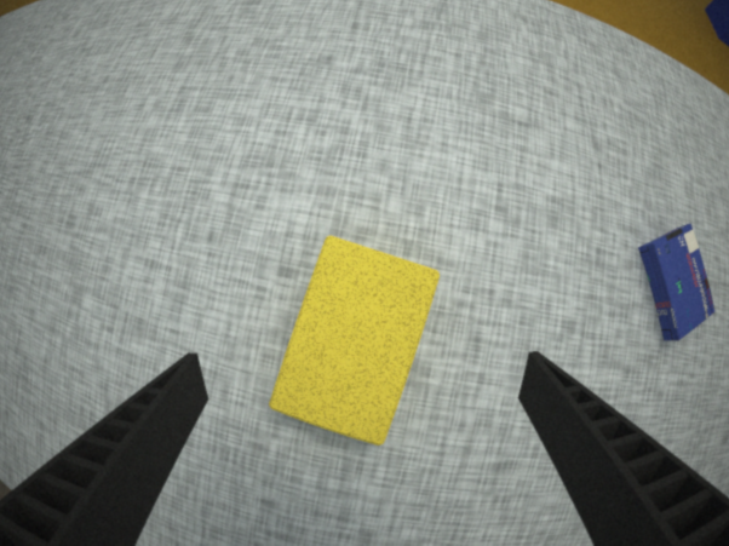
Q: What's the lateral misalignment of the box seen at <677, 282> relative to the jaws? Roughly is fine. Write numbers in words.
A: right by twenty-five centimetres
Q: does the tool need to go right to center on the surface at <531, 125>
A: yep
Q: In image space from the wrist cam, does the gripper go up or down toward the surface at <531, 125>?
A: up
Q: hand lined up w/ the surface at <374, 371> to within 3 centimetres?
A: nope
Q: Quick check: the sponge seen at <354, 340> or the surface at <63, 385>, which is closer to the claw?
A: the sponge seen at <354, 340>
